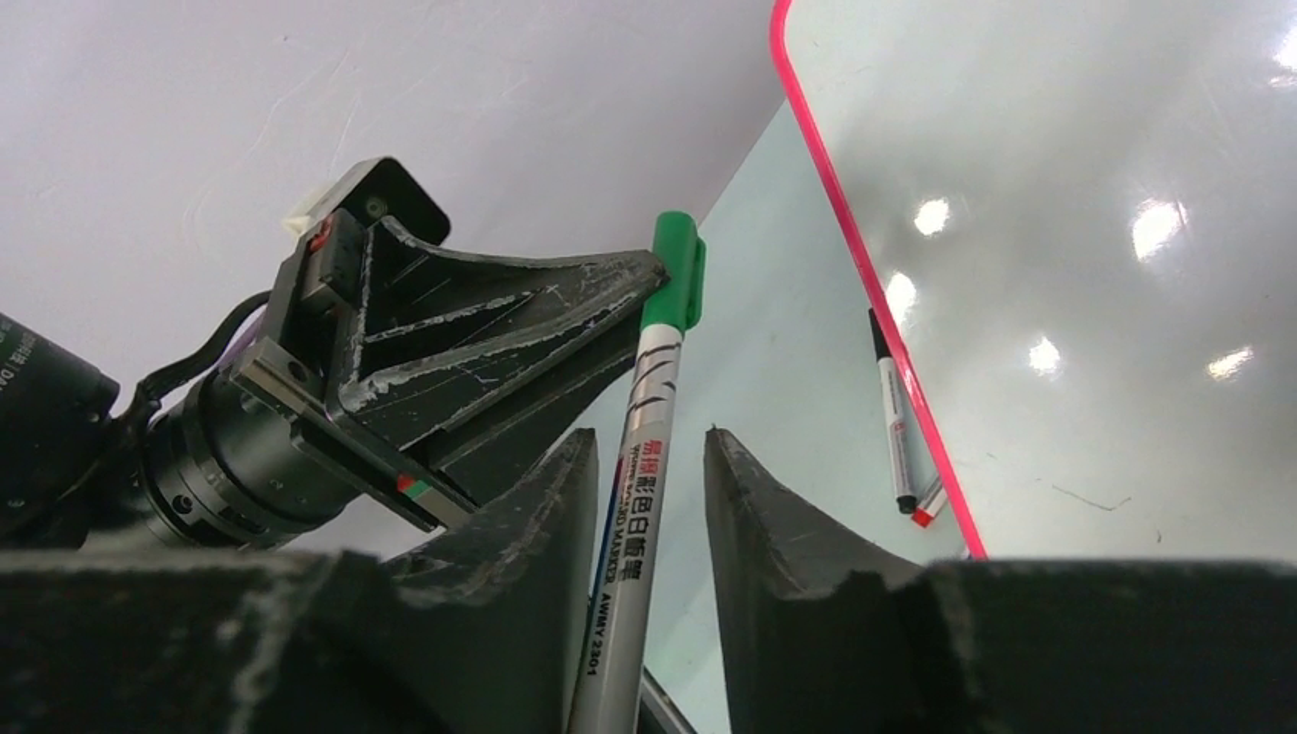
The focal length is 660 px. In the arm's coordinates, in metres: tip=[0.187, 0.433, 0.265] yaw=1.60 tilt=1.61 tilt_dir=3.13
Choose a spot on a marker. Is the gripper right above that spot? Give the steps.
Marker: pixel (606, 699)
Where the gripper would land: (1033, 687)
Offset right in the picture ≈ 0.002 m
Offset up in the picture ≈ -0.057 m
Picture right, in the arm's axes = (cos(yaw), sin(yaw)) = (cos(1.60), sin(1.60)) = (-0.029, 1.000)
Picture up, in the arm's axes = (-sin(yaw), cos(yaw)) = (-1.000, -0.029)
Move = offset right * picture right + offset up * picture up = 0.002 * (-0.029, 1.000) + (-0.057) * (-1.000, -0.029) = (0.057, 0.004) m
Goal = tip + move = (0.187, 0.433) + (0.057, 0.004) = (0.244, 0.437) m
Length of the move = sqrt(0.057^2 + 0.004^2) = 0.057 m
Lined up (within 0.02 m)? 0.057 >= 0.02, so no
